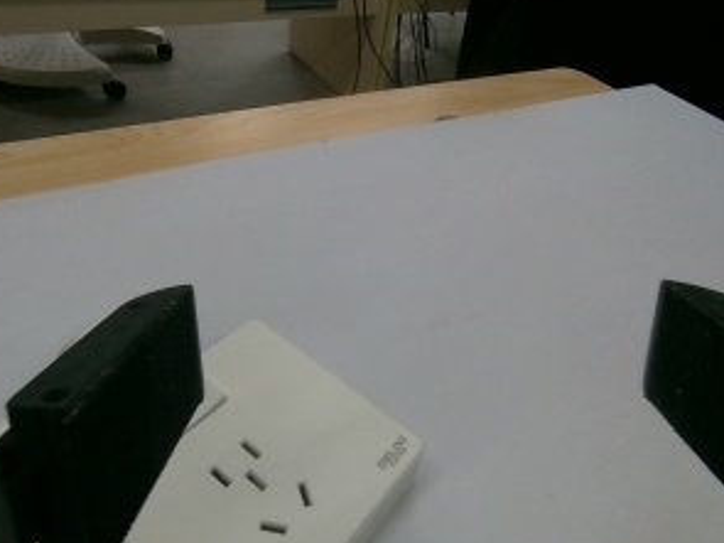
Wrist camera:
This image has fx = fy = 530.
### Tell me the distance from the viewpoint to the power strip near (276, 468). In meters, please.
Around 0.169 meters.

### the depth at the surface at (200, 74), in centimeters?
180.8 centimeters or so.

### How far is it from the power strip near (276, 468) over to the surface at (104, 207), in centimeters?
Looks like 19.1 centimeters.

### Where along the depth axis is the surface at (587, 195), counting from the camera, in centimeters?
Its depth is about 36.9 centimeters.

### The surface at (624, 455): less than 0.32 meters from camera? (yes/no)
Yes.

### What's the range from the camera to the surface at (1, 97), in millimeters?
About 1531 millimeters from the camera.

